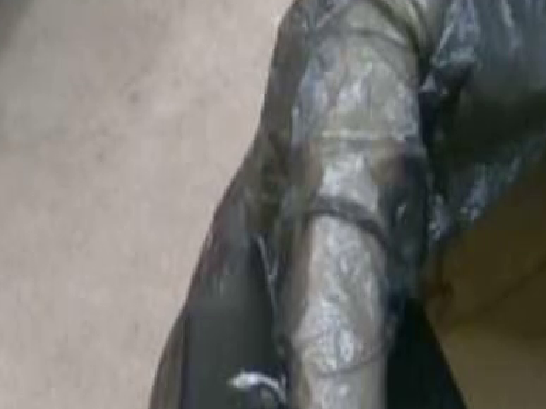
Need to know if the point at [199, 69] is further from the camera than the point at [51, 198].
Yes.

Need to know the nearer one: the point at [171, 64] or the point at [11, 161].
point at [11, 161]

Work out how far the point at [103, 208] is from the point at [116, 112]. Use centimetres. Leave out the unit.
13.1

